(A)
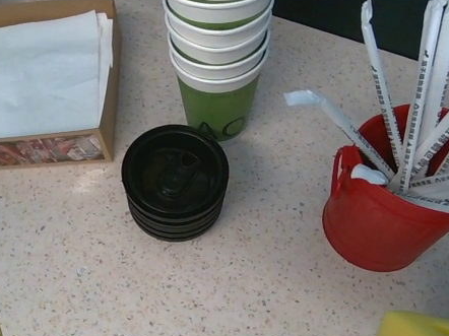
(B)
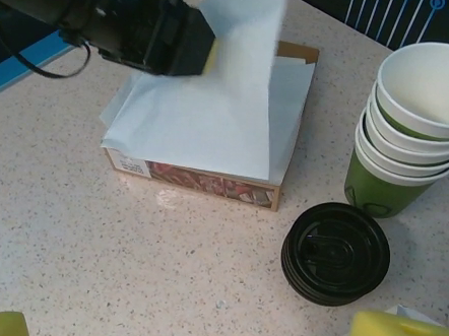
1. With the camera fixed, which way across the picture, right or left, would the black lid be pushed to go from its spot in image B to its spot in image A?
Left.
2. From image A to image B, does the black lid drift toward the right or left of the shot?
Right.
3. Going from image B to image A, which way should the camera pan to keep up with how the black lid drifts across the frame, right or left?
Left.
